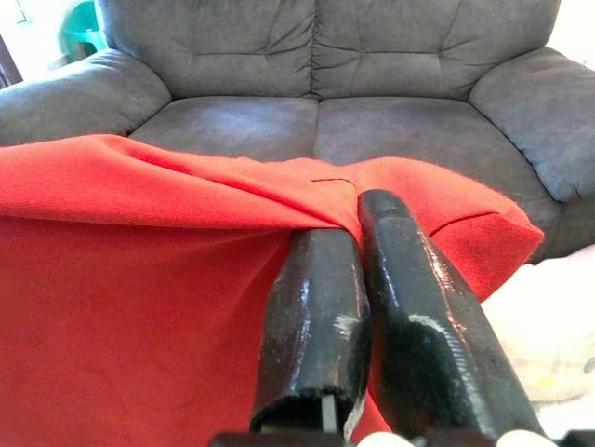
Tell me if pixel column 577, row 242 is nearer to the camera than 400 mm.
No
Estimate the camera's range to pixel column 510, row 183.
783 mm
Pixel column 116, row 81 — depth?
993 mm
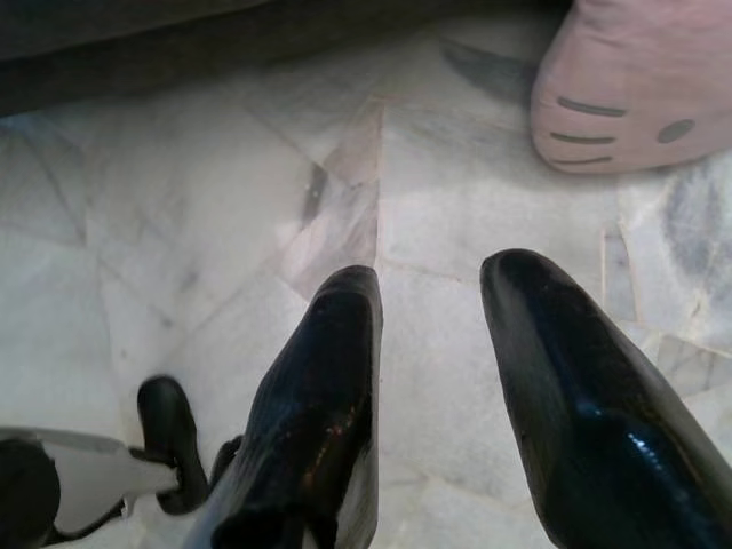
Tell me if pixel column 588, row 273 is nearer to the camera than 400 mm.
No
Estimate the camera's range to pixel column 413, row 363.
645 mm
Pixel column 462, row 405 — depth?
631 mm
